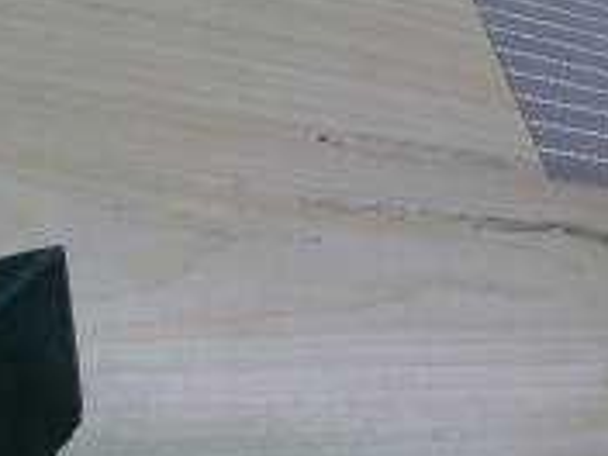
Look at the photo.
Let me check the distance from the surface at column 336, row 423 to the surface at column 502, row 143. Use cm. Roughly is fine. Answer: 12
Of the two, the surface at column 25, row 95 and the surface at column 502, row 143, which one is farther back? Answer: surface at column 502, row 143
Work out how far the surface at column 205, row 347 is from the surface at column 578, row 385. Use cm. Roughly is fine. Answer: 9
